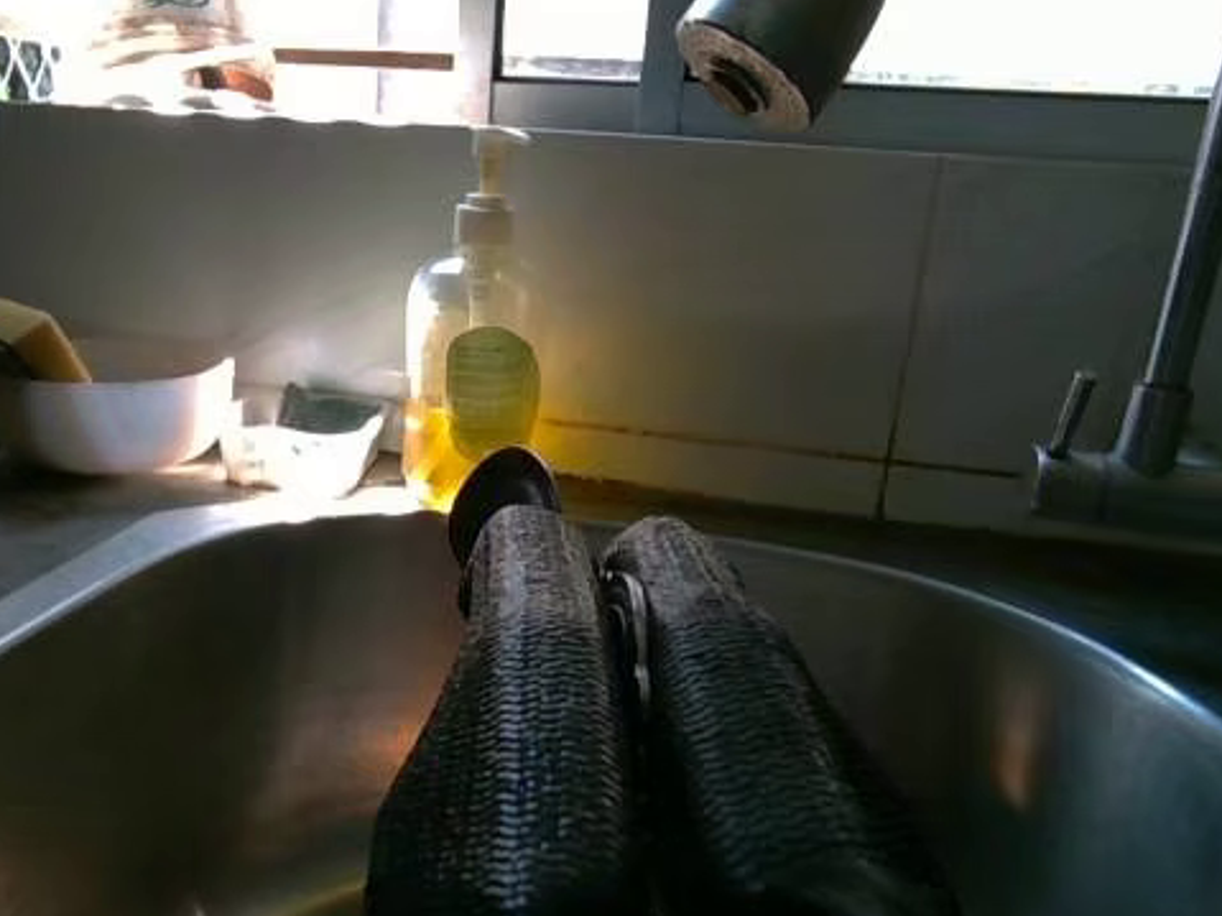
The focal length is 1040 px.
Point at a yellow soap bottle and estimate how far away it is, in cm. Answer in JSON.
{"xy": [468, 353], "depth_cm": 51.7}
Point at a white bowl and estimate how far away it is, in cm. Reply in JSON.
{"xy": [156, 409], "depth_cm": 54.3}
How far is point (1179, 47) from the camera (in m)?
0.546
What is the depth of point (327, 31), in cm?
93.0
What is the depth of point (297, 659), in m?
0.518
